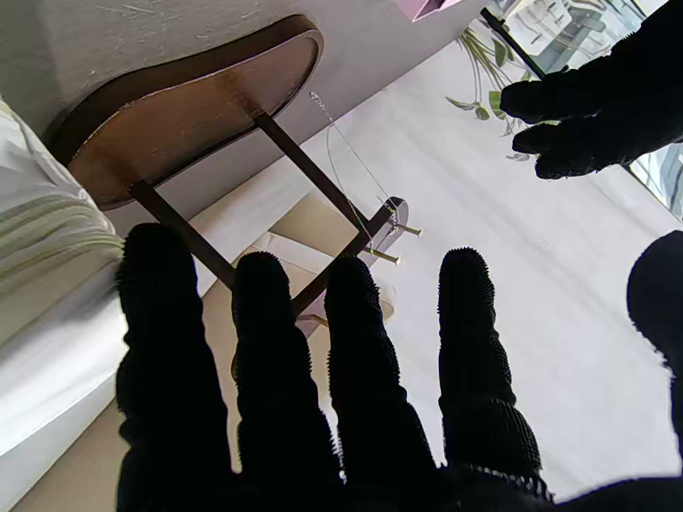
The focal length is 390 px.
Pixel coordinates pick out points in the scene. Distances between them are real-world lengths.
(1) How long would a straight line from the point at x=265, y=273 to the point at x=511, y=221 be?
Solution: ~77.8cm.
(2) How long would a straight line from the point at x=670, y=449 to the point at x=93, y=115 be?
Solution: ~101.2cm.
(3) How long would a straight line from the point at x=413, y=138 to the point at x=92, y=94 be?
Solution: ~66.4cm.
